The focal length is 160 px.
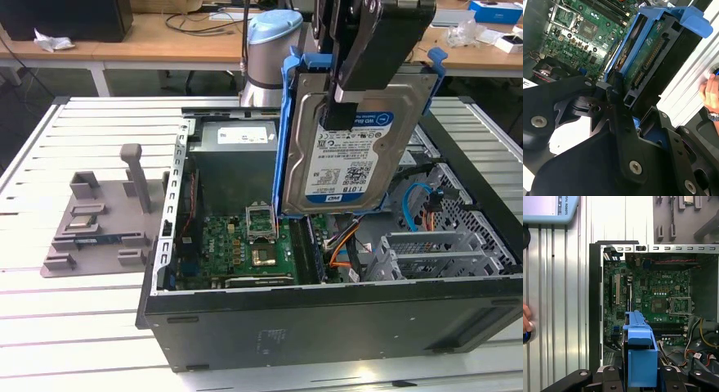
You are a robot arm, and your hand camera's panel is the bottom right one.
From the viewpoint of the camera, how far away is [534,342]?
50.1 cm

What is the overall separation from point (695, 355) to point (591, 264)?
335 millimetres

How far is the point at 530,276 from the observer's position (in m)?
0.503

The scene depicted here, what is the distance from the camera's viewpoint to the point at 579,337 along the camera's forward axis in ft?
1.628

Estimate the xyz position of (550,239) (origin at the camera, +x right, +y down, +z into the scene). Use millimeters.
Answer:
(-214, -166, 499)

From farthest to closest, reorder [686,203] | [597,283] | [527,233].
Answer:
[527,233] → [686,203] → [597,283]

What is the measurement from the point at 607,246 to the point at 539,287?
0.296m

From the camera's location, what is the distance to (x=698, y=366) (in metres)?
0.381

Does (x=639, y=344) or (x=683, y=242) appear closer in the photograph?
(x=639, y=344)

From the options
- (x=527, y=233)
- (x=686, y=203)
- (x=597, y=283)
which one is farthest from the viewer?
(x=527, y=233)

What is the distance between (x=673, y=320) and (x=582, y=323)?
0.273 metres

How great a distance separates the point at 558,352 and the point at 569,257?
0.955ft

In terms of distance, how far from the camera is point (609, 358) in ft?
1.378

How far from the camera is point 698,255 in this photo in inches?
12.79

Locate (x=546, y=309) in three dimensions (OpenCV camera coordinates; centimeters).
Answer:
(-22.7, 4.8, 50.0)

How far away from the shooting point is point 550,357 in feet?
1.635

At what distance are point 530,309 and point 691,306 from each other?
476 mm

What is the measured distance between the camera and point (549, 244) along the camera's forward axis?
0.500 m

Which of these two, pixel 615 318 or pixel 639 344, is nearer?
pixel 639 344

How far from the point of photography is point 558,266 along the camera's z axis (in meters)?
0.499

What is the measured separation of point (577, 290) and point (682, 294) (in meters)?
0.313

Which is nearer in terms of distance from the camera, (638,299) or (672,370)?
(672,370)

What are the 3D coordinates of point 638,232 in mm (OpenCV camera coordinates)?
(51, -186, 486)
